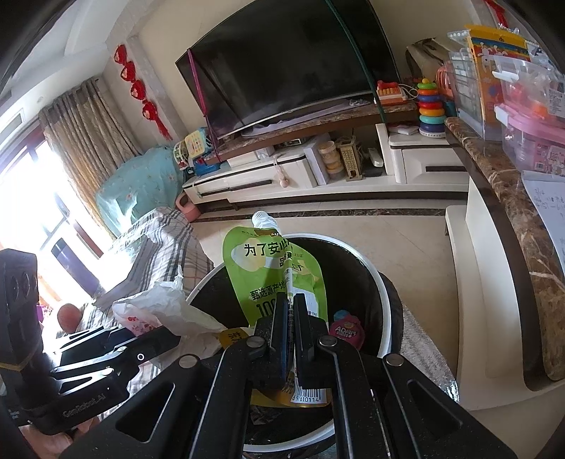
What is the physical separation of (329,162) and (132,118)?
2396mm

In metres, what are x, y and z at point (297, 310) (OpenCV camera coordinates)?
(0.005, 0.034, 0.103)

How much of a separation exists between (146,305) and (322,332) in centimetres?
11.8

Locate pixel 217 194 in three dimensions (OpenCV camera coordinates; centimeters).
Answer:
(-50.6, -34.6, 149.5)

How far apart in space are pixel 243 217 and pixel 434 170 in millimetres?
1163

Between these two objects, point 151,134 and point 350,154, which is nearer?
point 350,154

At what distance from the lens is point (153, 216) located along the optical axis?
2.000ft

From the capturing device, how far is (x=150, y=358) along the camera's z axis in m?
0.11

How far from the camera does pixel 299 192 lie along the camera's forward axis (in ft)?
3.83

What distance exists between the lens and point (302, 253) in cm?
14.4

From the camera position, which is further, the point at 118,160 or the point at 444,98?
the point at 118,160

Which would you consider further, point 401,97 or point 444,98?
point 401,97

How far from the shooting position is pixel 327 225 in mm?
1043

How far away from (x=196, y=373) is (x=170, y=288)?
95 mm

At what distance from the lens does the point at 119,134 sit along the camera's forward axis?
1787 mm

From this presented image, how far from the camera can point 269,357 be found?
0.07m

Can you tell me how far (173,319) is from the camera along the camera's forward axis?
12.9cm

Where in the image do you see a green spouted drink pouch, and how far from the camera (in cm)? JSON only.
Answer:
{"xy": [268, 268], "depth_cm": 13.3}

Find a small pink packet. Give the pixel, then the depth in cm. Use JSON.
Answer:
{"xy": [347, 327], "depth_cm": 23.0}
